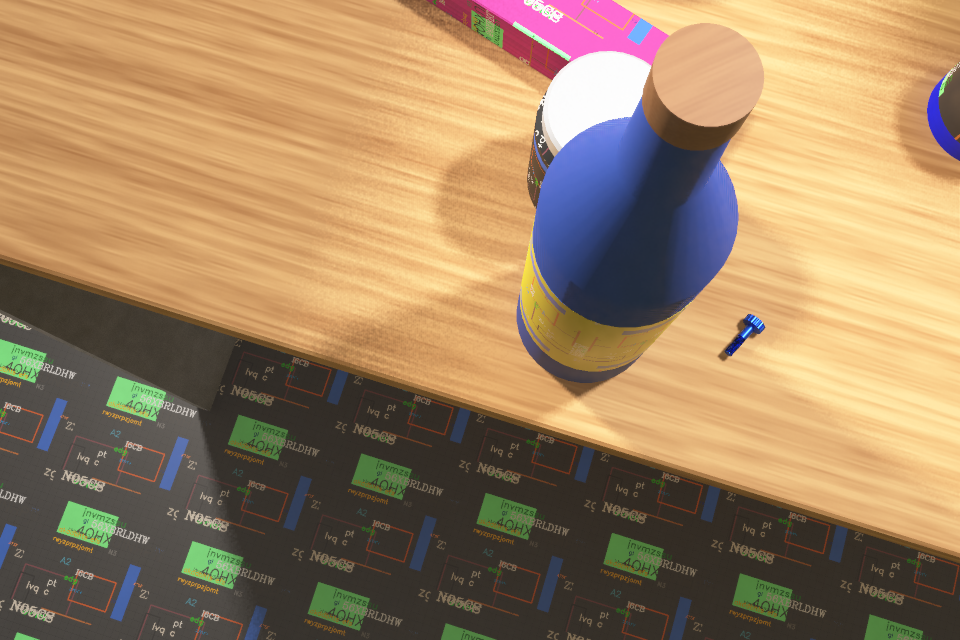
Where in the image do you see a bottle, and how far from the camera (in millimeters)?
(638, 211), 334 millimeters

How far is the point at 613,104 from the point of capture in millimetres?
483

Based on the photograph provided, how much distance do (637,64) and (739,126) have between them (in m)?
0.22

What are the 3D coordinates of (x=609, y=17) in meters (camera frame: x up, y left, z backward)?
(0.169, -0.072, -0.565)

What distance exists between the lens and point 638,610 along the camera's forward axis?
140.3cm

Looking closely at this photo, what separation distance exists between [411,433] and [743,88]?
3.987 feet

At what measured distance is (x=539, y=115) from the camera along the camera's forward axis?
19.74 inches

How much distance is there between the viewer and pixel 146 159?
58.2 centimetres

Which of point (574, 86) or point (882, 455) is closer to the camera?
point (574, 86)

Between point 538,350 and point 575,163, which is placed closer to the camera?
point 575,163

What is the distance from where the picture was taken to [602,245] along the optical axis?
1.163ft

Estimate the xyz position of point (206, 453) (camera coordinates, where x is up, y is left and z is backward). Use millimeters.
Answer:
(-191, 390, -1443)

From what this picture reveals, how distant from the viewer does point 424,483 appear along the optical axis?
1.44 metres

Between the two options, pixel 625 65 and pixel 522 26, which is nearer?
pixel 625 65

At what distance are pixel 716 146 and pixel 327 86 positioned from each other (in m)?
0.36

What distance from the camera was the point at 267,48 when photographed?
23.51 inches

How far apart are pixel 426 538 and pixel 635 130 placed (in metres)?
1.18

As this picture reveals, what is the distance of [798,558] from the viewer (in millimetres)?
1420
